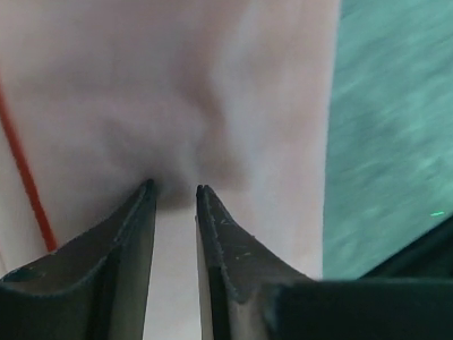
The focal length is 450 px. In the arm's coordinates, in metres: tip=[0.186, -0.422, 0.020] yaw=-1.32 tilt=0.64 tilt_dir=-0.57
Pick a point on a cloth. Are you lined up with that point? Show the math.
Cloth: pixel (152, 7)
Going straight down, the gripper lands at: (167, 185)
Error right in the picture: about -0.004 m
Error up in the picture: about 0.060 m
Picture right, in the arm's axes = (cos(yaw), sin(yaw)) = (cos(-1.32), sin(-1.32)) = (0.248, -0.969)
Picture up, in the arm's axes = (-sin(yaw), cos(yaw)) = (0.969, 0.248)
Move = error right * picture right + error up * picture up = -0.004 * (0.248, -0.969) + 0.060 * (0.969, 0.248) = (0.057, 0.019) m
Target = tip + move = (0.186, -0.422) + (0.057, 0.019) = (0.243, -0.403) m
Length of the move = sqrt(0.057^2 + 0.019^2) = 0.060 m
Lined up (within 0.02 m)? 0.060 >= 0.02, so no
